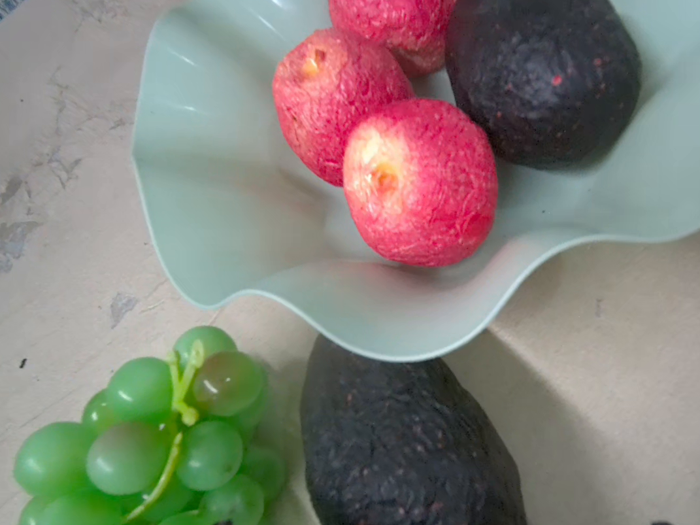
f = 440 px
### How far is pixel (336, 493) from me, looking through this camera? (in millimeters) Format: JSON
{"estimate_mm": 108}

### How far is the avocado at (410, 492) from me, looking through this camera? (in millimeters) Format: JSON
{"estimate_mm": 98}

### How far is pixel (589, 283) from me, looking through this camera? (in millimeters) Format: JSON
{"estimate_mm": 149}

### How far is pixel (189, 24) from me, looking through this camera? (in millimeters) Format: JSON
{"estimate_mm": 215}

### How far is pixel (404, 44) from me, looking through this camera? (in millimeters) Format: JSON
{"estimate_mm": 198}

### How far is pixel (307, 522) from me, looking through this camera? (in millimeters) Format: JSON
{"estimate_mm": 158}

